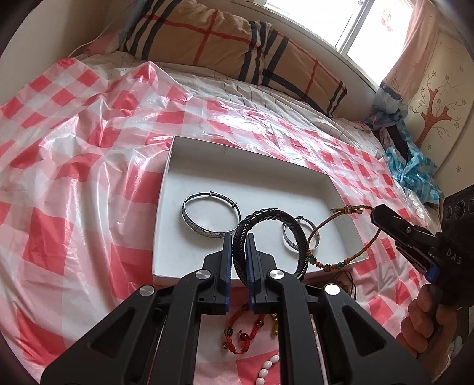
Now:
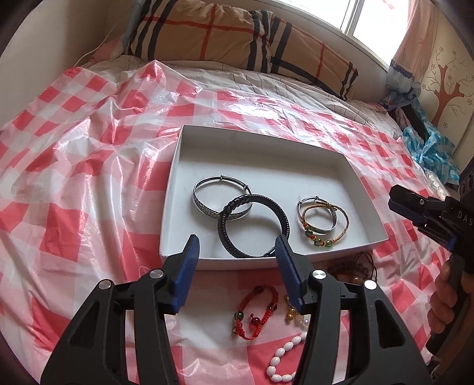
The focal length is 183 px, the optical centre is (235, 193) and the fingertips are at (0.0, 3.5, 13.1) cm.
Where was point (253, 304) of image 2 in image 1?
[241, 321]
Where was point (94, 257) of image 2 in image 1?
[81, 271]
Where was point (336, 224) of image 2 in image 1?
[319, 243]
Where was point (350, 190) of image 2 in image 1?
[332, 209]
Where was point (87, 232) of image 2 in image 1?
[73, 243]
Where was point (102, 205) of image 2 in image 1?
[89, 215]
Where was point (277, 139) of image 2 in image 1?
[265, 156]
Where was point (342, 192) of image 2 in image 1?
[324, 211]
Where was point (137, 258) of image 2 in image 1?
[126, 274]
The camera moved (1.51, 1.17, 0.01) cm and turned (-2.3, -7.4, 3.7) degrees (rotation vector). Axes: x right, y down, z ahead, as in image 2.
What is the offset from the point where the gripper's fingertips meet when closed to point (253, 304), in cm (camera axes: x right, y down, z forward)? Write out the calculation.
Match in image 1: (241, 321)
Lens distortion: large, but it mostly cancels out here
Without the rotation = (241, 321) rotated by (2.3, 7.4, -3.7) degrees = (272, 311)
Shift in x = 272 − 253 = 19 px
Pixels from centre = 272 − 235 = 37 px
Depth = (focal length × move right − pixels from centre × move ahead) / shift = (183 × 1.51 − 37 × 0.01) / 19 = (276.33 − 0.37) / 19 = 275.96 / 19 = 14.5 cm
Right of the camera ≈ 1.6 cm
Down from the camera ≈ 10.3 cm
From the fingertips = (right, down, depth) − fingertips = (1.6, 10.3, 14.5) − (0.0, 3.5, 13.1) = (1.6, 6.8, 1.4) cm
Between the fingers? no
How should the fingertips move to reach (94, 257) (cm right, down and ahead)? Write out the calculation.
Match in image 1: (81, 271)
Lens distortion: too large to triangulate
Depth ≈ 12.2 cm
Right of the camera ≈ -12.8 cm
Down from the camera ≈ 5.9 cm
From the fingertips = (right, down, depth) − fingertips = (-12.8, 5.9, 12.2) − (0.0, 3.5, 13.1) = (-12.8, 2.4, -0.9) cm
Between the fingers? no
